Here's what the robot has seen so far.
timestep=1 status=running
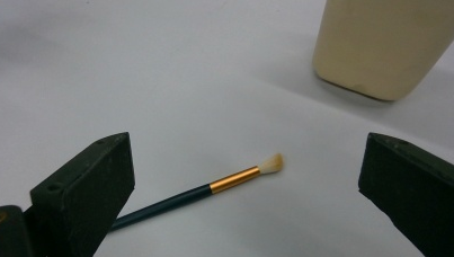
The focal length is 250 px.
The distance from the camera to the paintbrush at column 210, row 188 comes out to sixteen centimetres.
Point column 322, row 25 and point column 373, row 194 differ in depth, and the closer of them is point column 373, row 194.
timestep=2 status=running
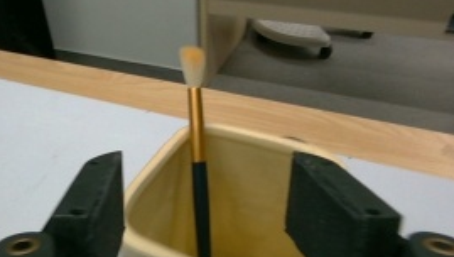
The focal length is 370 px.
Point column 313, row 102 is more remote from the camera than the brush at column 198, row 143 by one hundred thirty-five centimetres.
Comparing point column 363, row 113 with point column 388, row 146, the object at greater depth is point column 363, row 113.
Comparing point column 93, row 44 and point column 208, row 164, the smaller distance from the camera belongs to point column 208, row 164.
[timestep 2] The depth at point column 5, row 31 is one hundred thirty-five centimetres.
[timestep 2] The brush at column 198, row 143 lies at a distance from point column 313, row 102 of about one hundred forty centimetres.
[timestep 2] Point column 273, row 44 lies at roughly one hundred ninety-five centimetres from the camera.
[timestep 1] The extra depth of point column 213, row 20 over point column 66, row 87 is six centimetres.
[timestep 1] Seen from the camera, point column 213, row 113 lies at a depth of twenty-one centimetres.
